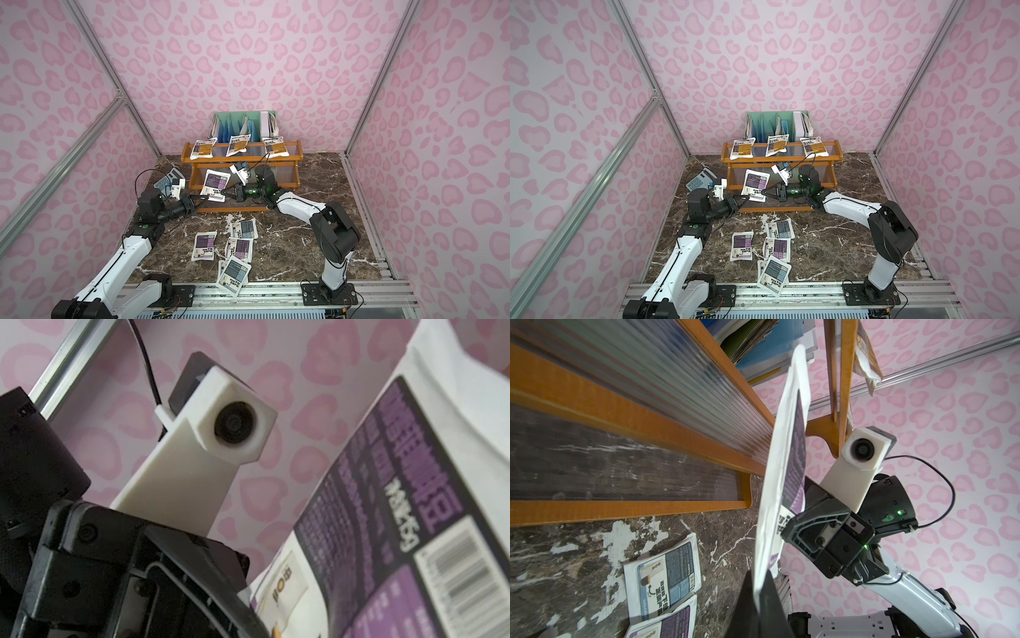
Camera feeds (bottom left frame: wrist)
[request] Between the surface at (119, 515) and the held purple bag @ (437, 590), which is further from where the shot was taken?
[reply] Farther: the surface at (119, 515)
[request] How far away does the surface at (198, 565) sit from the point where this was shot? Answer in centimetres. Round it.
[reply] Looks like 17 centimetres.
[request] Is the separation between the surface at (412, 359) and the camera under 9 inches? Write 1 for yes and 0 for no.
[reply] 1
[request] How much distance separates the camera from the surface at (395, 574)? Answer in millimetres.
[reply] Close to 78 millimetres.
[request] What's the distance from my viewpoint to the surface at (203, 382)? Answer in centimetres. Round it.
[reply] The surface at (203, 382) sits about 19 centimetres away.
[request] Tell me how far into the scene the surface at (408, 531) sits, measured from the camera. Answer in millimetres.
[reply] The surface at (408, 531) sits about 78 millimetres away.
